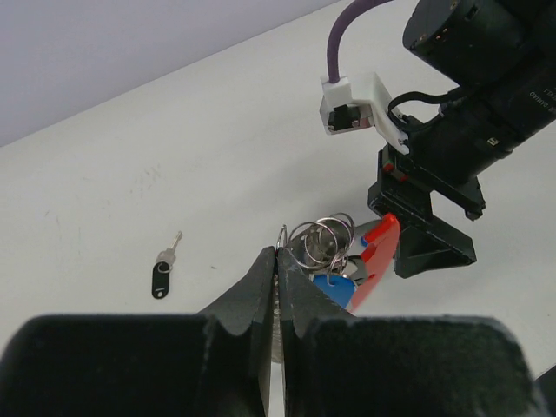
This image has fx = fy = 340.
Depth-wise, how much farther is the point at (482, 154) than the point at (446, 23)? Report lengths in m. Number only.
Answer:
0.057
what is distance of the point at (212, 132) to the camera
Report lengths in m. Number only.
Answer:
0.547
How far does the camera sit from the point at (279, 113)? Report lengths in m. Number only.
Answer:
0.551
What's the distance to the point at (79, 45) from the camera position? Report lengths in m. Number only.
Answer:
0.549
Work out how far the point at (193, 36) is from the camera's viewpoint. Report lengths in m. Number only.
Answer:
0.626
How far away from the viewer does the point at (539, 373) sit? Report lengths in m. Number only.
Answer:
0.316
